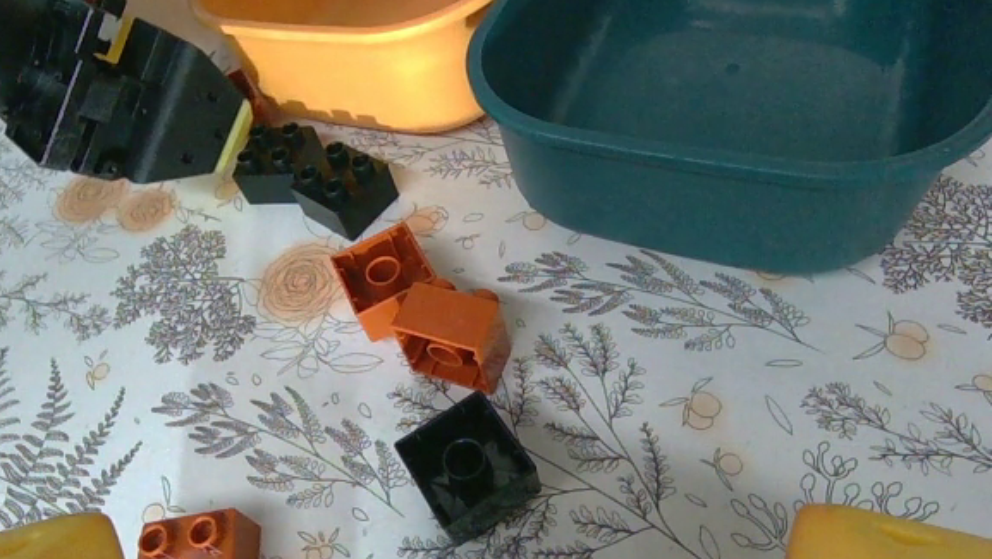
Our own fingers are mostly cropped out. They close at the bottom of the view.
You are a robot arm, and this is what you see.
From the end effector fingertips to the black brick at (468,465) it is 11 centimeters.
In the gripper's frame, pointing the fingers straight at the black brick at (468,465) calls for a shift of 1 centimeter right and 6 centimeters down.
